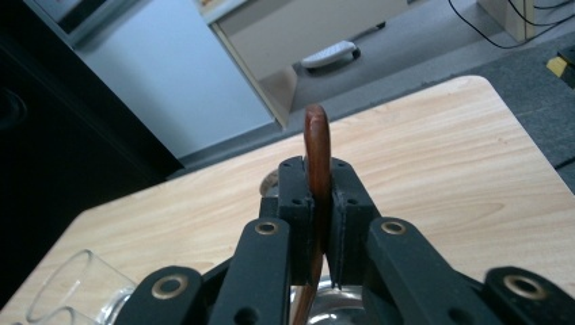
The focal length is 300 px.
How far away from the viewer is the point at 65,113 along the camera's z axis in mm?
1379

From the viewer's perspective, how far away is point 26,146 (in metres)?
1.305

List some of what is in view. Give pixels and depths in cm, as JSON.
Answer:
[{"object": "spoon handle", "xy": [315, 140], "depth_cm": 8.5}]

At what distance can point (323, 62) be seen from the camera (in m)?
1.866

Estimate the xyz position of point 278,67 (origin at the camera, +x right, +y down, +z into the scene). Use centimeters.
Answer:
(-3.8, -47.5, 146.6)

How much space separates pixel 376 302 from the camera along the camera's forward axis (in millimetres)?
69

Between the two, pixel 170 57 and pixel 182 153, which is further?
pixel 182 153

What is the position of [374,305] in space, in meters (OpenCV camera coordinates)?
(0.021, 0.034, 0.069)

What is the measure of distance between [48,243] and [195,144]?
0.871 metres

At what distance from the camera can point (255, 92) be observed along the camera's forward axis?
1.571m

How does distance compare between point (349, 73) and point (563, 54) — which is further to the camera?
point (349, 73)

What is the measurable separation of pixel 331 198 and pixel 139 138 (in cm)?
174.5

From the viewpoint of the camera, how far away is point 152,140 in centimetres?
167.2

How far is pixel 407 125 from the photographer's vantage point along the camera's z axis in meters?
0.319

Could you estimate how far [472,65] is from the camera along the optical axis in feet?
4.028

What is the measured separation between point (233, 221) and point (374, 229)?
0.994 ft

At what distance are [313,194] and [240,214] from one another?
0.285 meters

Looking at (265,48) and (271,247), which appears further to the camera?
(265,48)
